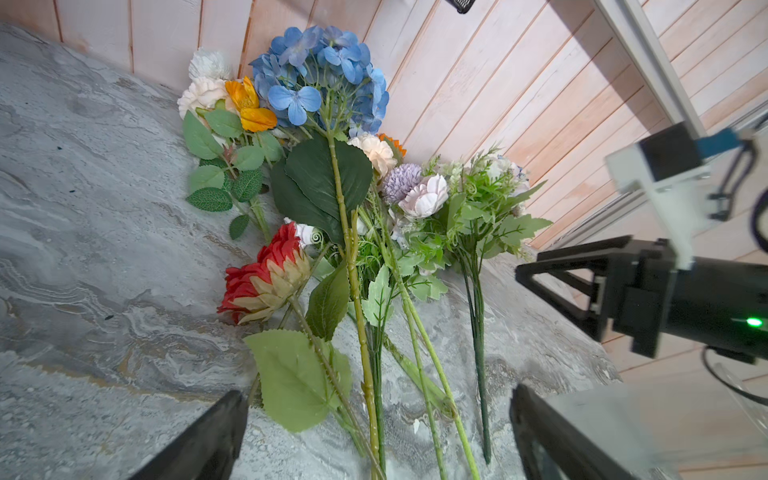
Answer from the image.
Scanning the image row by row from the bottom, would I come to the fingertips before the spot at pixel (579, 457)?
No.
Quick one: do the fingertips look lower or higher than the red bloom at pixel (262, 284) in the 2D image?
Lower.
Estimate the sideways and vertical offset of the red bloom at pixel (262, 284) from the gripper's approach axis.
83 mm left, 26 mm down.
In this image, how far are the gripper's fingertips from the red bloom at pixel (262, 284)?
139 mm.
